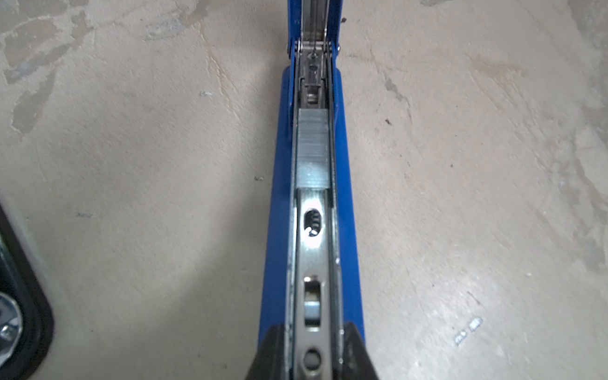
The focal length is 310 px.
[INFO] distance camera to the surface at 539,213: 164 mm
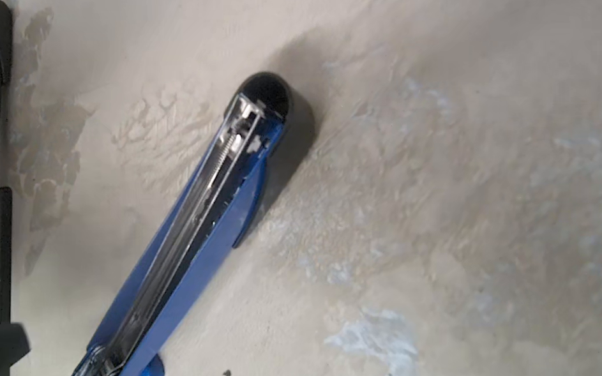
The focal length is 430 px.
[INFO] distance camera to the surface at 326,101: 170 mm
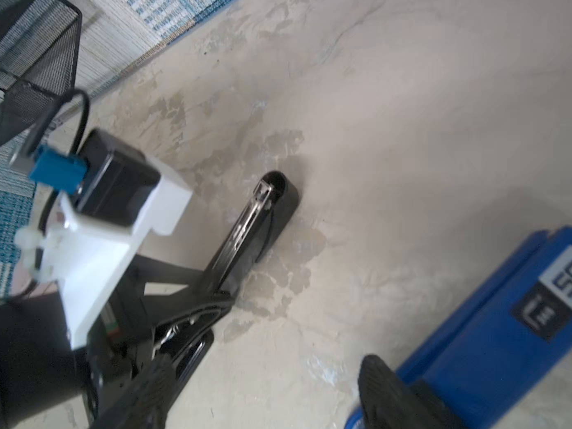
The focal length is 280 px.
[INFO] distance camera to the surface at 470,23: 183 mm
